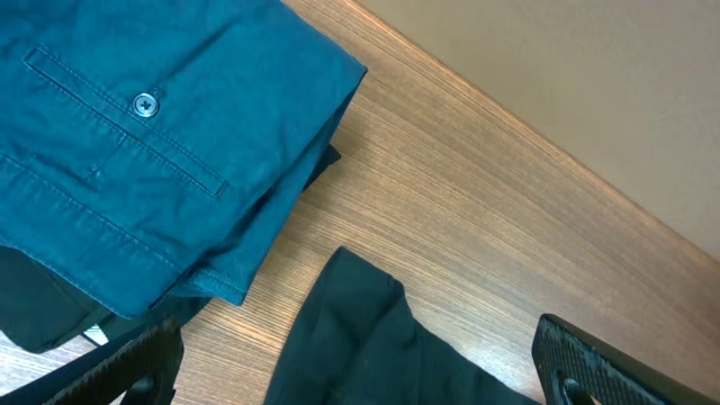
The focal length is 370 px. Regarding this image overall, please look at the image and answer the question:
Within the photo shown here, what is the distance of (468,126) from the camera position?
46.1 cm

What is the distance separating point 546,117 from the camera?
18.44 inches

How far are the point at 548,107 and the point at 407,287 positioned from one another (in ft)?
0.931

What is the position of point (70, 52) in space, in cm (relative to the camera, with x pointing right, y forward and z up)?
(-18.4, 22.9, 9.6)

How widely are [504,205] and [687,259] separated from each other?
358mm

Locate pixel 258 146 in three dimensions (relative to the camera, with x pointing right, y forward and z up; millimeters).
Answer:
(-73, 258, 40)

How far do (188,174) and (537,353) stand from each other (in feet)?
0.762

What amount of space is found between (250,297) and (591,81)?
0.417m

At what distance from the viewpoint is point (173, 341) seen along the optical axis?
0.301 feet

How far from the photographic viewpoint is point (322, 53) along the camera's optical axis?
273 millimetres

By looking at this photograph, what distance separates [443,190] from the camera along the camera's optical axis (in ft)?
1.422

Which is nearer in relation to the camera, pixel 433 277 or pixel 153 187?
pixel 153 187

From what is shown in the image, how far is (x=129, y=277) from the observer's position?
0.735 ft

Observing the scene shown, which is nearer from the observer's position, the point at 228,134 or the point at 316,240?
the point at 228,134

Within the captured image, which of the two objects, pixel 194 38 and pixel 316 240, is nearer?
pixel 194 38

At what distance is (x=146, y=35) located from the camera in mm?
238

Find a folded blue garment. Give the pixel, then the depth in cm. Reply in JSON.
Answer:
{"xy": [147, 146], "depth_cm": 24.3}

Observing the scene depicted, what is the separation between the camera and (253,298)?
0.342 metres
